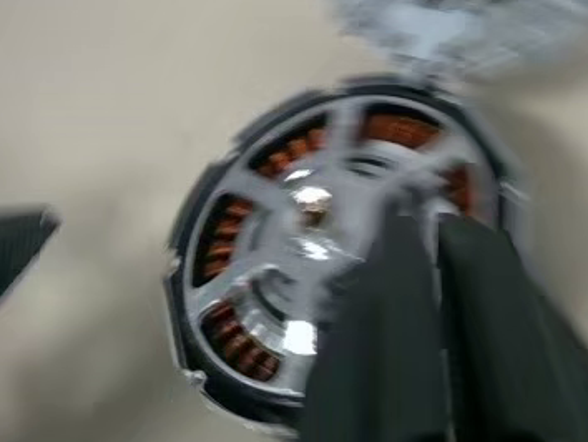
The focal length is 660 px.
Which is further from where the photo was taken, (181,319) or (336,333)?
(181,319)

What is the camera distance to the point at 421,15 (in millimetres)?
158

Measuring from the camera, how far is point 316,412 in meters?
0.06

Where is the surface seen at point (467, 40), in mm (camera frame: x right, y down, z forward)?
(41, -42, 150)

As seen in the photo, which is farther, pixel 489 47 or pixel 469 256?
pixel 489 47

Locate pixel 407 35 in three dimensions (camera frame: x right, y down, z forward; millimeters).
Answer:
(28, -46, 159)

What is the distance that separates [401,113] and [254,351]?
0.07 metres

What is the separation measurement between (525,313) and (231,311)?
98 millimetres

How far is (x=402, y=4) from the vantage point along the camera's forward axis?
161mm

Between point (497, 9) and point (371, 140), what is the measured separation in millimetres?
43

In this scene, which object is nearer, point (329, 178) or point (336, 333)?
point (336, 333)

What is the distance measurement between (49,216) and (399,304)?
0.408 feet

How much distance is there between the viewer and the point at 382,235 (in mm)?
84

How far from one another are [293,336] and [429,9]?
8.4cm

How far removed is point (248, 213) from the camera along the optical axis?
16.9cm

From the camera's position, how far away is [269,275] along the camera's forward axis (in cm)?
15.8

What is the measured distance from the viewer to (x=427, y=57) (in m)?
0.15

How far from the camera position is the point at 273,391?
0.14 m

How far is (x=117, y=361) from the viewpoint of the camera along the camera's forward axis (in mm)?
202

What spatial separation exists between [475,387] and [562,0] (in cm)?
10.9

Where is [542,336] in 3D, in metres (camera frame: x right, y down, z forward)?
(0.026, 0.012, 0.068)
